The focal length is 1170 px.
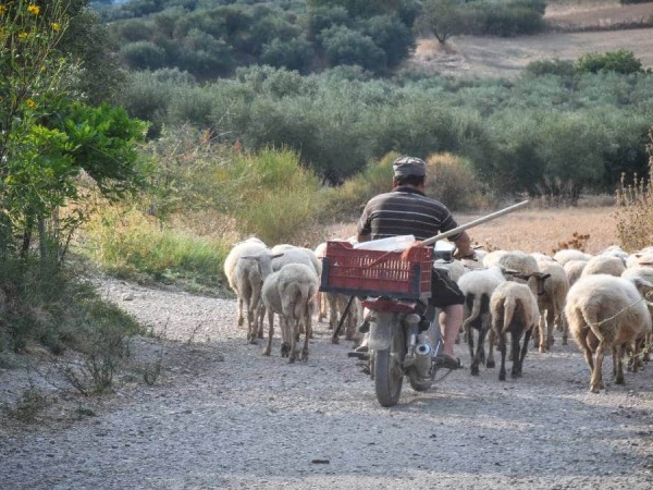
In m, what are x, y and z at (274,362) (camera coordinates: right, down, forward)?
(-0.55, 1.25, 12.54)

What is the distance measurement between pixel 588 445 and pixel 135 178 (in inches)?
246

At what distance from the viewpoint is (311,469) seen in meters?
7.55

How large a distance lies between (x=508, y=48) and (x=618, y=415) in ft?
211

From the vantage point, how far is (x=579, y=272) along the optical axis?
49.4ft

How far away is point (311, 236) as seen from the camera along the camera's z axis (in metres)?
22.4

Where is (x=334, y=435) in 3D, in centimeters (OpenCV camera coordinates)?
(6, 139, 862)

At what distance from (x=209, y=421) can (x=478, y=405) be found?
96.6 inches

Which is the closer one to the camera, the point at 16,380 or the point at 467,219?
the point at 16,380

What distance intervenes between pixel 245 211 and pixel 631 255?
31.6 ft

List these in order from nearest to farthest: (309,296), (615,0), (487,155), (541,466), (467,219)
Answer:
(541,466), (309,296), (467,219), (487,155), (615,0)

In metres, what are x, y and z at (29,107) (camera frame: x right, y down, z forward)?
(-2.75, -1.28, 10.98)

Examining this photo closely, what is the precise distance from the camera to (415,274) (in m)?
9.32

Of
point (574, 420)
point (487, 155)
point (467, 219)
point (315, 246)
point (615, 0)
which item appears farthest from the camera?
point (615, 0)

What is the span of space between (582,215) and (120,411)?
915 inches

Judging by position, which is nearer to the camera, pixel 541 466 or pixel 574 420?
pixel 541 466

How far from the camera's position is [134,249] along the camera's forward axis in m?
18.8

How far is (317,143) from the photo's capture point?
3619 centimetres

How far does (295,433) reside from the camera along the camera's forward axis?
865cm

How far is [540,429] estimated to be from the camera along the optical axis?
901cm

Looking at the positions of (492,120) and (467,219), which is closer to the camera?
(467,219)

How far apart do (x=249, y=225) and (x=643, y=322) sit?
12292 mm

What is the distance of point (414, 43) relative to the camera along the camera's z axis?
71291mm
